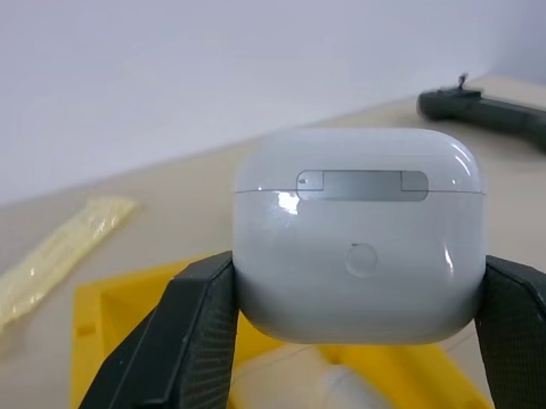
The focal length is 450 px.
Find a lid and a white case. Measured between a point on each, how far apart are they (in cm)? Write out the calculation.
Lid: pixel (363, 163), depth ≈ 8.9 cm
White case: pixel (360, 248), depth ≈ 8.7 cm
Offset across the image ≈ 1.7 cm
Depth offset = 8.9 − 8.7 = 0.2 cm
Distance = √(offset across the image² + depth offset²) = √(1.7² + 0.2²) = 1.7 cm
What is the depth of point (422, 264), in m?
0.086
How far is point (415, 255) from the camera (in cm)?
8.6
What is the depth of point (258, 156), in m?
0.093
